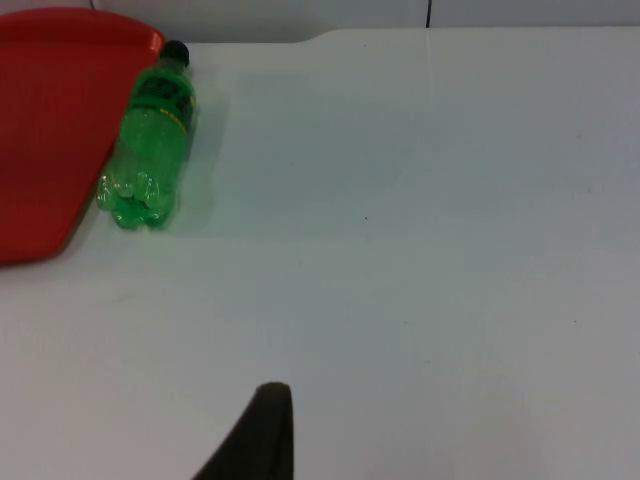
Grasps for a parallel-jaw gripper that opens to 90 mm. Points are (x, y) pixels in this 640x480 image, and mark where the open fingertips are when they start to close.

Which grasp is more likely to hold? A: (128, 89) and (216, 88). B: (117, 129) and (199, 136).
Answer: B

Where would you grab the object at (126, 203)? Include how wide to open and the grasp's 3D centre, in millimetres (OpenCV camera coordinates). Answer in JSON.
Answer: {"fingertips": [[107, 143], [197, 151]], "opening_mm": 86, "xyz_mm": [-152, -101, 559]}

